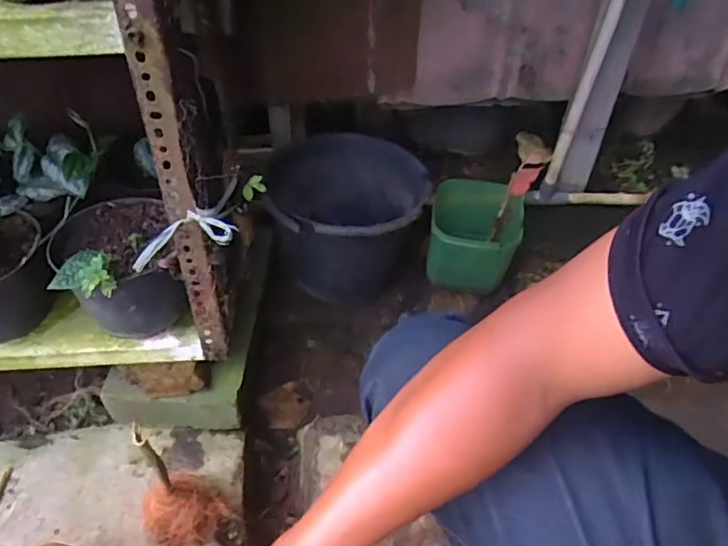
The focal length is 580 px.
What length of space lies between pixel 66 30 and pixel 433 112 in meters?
0.795

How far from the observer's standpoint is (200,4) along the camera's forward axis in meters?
0.894

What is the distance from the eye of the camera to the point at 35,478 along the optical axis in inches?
31.39

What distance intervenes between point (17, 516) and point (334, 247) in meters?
0.625

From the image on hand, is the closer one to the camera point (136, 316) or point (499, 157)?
point (136, 316)

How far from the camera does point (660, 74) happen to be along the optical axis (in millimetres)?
1063

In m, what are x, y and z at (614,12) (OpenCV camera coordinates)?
(0.389, -0.406, 0.931)

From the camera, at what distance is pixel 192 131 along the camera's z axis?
1.698 feet

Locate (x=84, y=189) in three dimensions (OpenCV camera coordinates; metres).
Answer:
(-0.374, -0.112, 0.749)

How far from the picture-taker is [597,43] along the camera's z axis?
96.3 cm

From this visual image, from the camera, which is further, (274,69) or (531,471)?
(274,69)

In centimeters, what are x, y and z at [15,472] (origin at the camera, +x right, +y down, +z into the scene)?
(-50.2, 28.7, 79.9)

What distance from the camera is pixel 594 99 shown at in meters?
1.052

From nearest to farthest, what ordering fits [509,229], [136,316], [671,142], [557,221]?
[136,316]
[509,229]
[557,221]
[671,142]

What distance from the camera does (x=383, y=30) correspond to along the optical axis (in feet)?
3.296

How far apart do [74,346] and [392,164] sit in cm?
60.6

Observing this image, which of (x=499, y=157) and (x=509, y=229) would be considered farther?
(x=499, y=157)

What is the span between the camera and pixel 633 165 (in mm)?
1327

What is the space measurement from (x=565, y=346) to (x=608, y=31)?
76.4cm

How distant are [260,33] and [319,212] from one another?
0.336 m

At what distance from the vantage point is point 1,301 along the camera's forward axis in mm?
769

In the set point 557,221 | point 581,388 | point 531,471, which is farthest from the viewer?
point 557,221

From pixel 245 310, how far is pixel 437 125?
54.7 centimetres
